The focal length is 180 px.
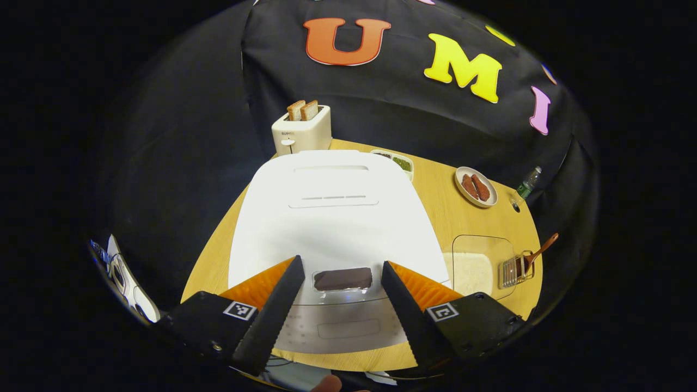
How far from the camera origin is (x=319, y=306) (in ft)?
0.406

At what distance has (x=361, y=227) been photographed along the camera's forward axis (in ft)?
0.596

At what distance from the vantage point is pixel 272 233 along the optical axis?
0.555 feet

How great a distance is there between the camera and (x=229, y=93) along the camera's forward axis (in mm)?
419

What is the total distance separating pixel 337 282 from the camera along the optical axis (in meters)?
0.141

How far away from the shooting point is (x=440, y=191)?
0.465 m

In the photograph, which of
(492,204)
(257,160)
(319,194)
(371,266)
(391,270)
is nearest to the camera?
(391,270)

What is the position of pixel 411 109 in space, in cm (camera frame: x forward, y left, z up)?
(53.4, -23.8, 37.4)

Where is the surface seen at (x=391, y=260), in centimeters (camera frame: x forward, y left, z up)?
(15.7, -4.3, -7.0)

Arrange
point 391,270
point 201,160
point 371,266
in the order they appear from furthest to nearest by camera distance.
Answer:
1. point 201,160
2. point 371,266
3. point 391,270

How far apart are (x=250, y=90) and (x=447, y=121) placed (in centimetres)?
79.5

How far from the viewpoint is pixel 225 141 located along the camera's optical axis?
530 mm

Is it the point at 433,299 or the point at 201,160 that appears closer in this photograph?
the point at 433,299

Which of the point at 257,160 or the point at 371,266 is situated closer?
the point at 371,266

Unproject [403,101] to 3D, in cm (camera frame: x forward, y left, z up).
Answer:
(51.9, -20.5, 40.0)

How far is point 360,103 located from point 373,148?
0.205m

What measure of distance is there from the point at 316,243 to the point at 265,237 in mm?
56

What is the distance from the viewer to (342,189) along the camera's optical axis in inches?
8.54

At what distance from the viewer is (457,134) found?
1.846 ft

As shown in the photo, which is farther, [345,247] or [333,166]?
[333,166]

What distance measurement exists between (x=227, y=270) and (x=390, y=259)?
0.328 metres

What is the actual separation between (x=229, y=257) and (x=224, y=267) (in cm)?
2.8

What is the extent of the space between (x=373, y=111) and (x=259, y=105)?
0.474m
